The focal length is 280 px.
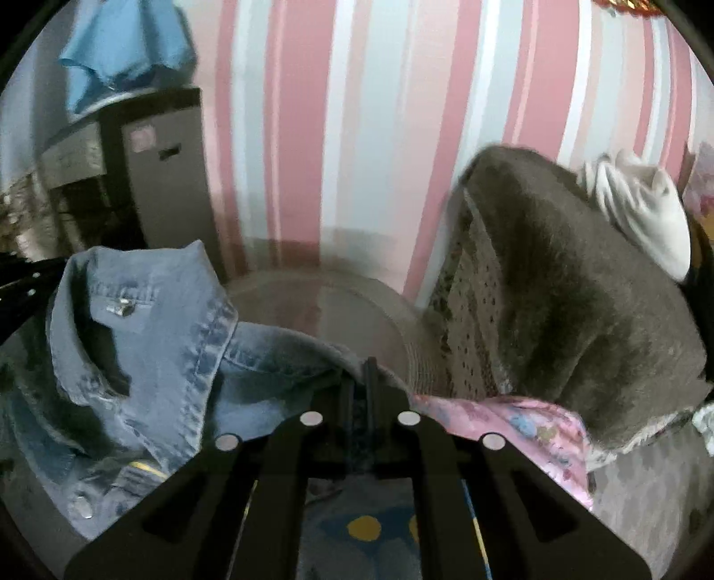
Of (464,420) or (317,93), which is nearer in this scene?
(464,420)

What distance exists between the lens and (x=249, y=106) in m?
0.49

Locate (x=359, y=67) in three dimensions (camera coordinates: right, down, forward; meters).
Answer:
(0.004, -0.458, 0.418)

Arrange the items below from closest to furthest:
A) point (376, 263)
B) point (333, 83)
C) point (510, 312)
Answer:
point (510, 312)
point (333, 83)
point (376, 263)

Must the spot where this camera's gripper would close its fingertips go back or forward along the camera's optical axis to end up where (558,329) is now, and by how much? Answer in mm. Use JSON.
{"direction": "forward", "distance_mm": 84}

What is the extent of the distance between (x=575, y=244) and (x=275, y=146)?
0.61m

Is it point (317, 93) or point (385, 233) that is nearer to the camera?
point (317, 93)

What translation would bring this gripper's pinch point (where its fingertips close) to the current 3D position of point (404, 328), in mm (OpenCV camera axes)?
(112, 47, 513)

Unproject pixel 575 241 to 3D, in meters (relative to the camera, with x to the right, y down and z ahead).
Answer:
(0.233, -0.055, 0.221)

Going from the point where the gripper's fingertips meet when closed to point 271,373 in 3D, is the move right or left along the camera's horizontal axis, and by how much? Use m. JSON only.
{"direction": "left", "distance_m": 0.038}

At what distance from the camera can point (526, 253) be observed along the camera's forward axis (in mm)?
272

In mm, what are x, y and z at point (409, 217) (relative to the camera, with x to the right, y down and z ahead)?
(123, -178, 627)

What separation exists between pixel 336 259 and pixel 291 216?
17.0 centimetres

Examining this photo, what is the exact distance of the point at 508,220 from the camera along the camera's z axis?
0.32 metres

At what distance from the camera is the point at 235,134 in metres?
0.54

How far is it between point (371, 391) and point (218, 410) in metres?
0.08

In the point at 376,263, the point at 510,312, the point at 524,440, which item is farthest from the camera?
the point at 376,263

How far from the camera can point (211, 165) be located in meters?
0.60

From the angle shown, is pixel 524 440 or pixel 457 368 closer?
pixel 524 440

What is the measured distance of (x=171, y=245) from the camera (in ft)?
1.79

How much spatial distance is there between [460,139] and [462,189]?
116 millimetres

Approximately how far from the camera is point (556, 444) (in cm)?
19.9

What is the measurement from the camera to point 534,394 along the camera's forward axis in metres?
0.25

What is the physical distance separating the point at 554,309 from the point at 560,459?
0.16 meters

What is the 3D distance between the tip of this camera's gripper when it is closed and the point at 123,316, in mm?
159

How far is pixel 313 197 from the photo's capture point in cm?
63.2

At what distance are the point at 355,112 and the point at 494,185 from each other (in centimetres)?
32.2
